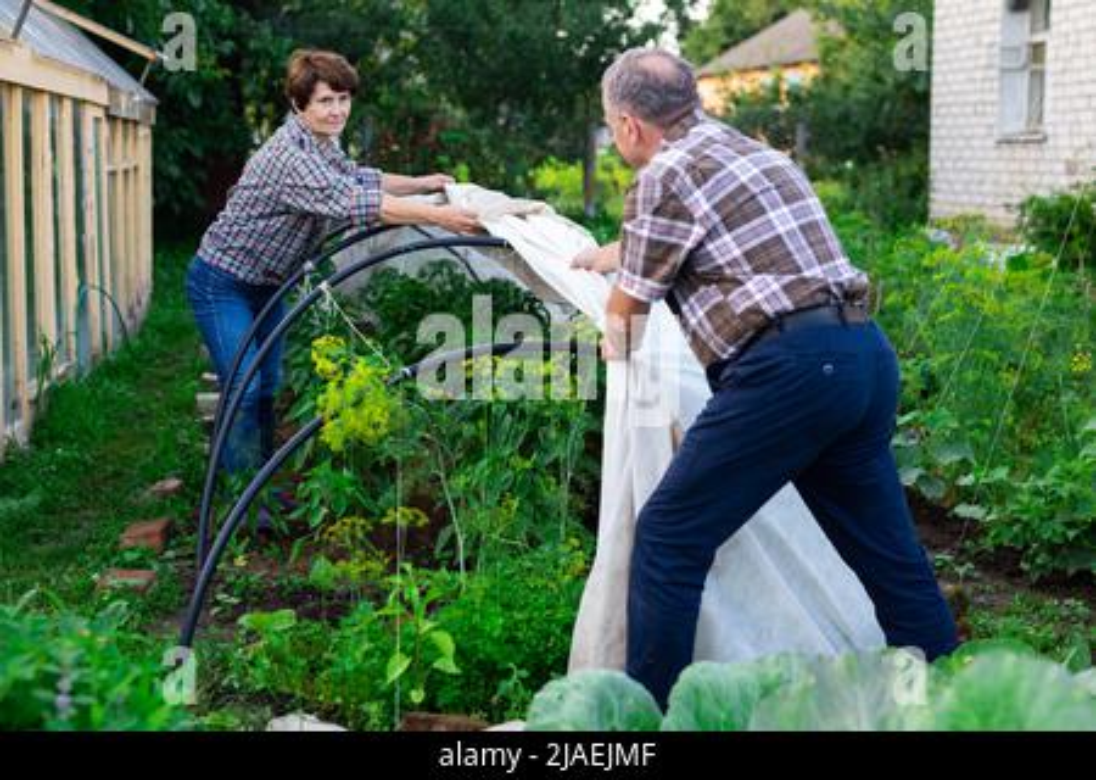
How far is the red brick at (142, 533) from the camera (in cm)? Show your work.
Edge pixels: (120, 535), (169, 535)
True size ≈ 17.5 cm
Apparent size = 169 - 120 = 49 px
Focal length ≈ 1680 px
Distance = focal length × true size / apparent size = 1680 × 17.5 / 49 = 600.0 cm
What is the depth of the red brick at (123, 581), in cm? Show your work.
Edge pixels: (99, 578), (155, 581)
True size ≈ 17.8 cm
Apparent size = √((155 - 99)² + (581 - 578)²) = 56 px
Distance = focal length × true size / apparent size = 1680 × 17.8 / 56 = 534.0 cm
